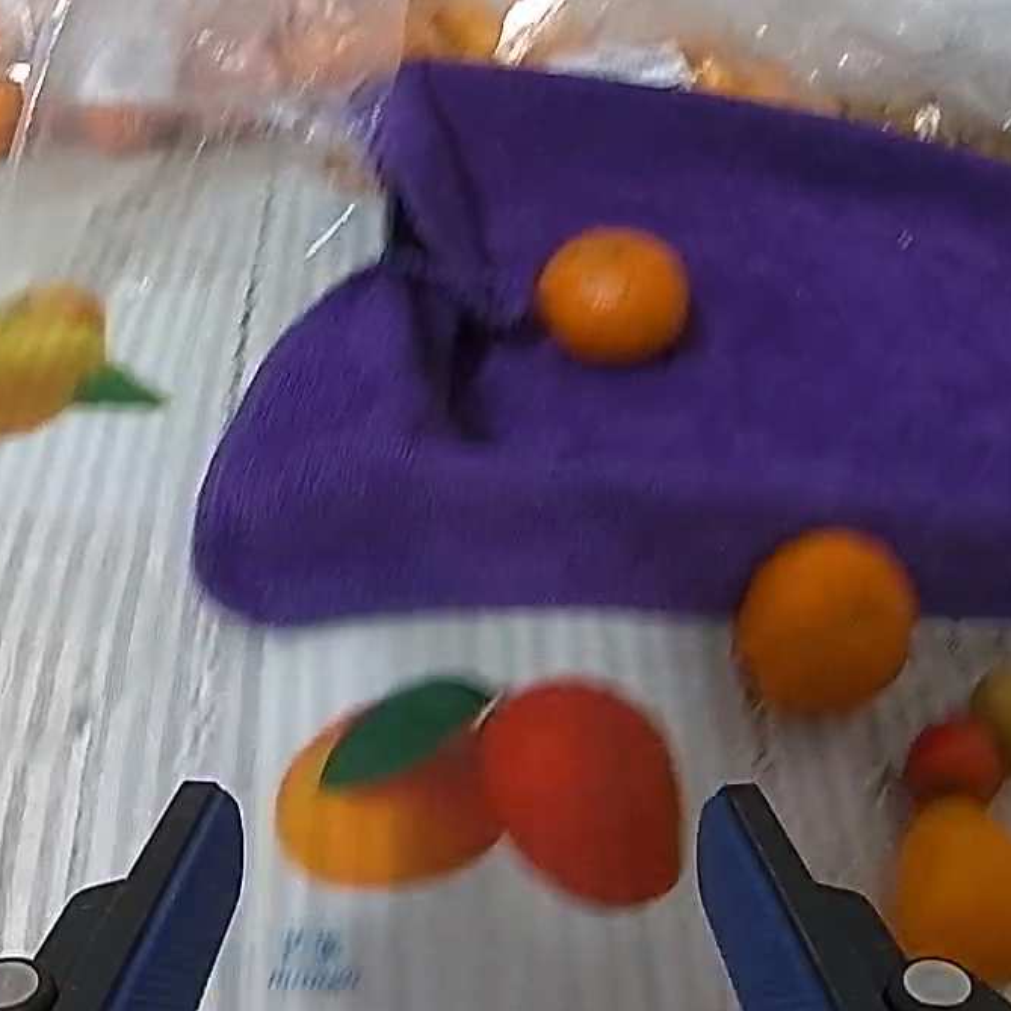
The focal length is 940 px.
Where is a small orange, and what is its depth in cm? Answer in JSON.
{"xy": [615, 289], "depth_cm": 24.1}
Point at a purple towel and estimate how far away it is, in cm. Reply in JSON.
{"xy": [918, 343], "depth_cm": 29.0}
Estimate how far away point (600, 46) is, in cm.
33.6
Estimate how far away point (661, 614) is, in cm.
21.2
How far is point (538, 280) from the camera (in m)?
0.25
